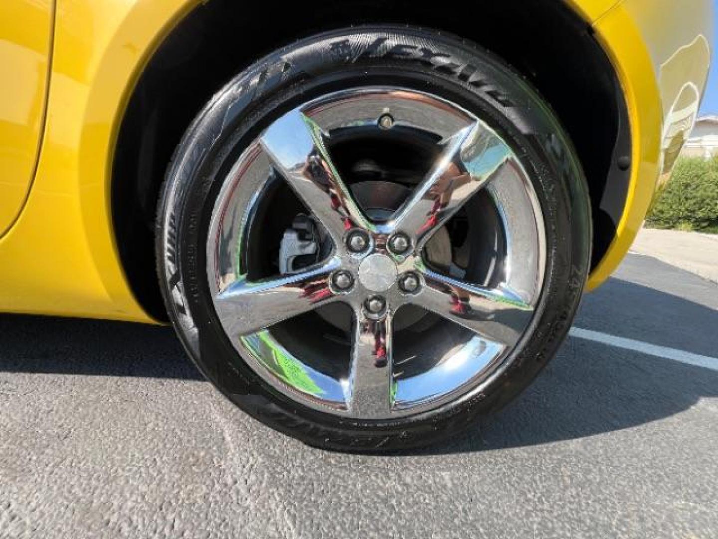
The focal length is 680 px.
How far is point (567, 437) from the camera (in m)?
1.18
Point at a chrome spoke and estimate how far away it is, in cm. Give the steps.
Position in the image: (313, 172)
Edges: (278, 119), (347, 228)
Span in pixels = sqrt((347 - 278)^2 + (228 - 119)^2) = 129 px
Real span: about 19.3 cm
Distance from the camera = focal length * real span / span in pixels = 680 * 19.3 / 129 = 101.7 cm
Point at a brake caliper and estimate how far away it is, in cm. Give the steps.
Position in the image: (299, 245)
Edges: (288, 273), (309, 217)
Span in pixels = sqrt((309 - 288)^2 + (273 - 217)^2) = 60 px
Real span: about 10.1 cm
Distance from the camera = focal length * real span / span in pixels = 680 * 10.1 / 60 = 114.5 cm
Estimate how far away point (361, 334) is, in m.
1.05
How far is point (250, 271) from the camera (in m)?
1.06
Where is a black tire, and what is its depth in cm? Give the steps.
Position in the image: (325, 76)
Edges: (164, 292), (566, 137)
Span in pixels = sqrt((566 - 164)^2 + (292 - 137)^2) = 431 px
Real span: about 64.3 cm
Distance from the camera = focal length * real span / span in pixels = 680 * 64.3 / 431 = 101.4 cm
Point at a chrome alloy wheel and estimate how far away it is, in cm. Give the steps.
Position in the image: (376, 256)
Edges: (207, 259), (543, 254)
Span in pixels = sqrt((543 - 207)^2 + (259 - 254)^2) = 336 px
Real span: about 51.7 cm
Distance from the camera = focal length * real span / span in pixels = 680 * 51.7 / 336 = 104.6 cm
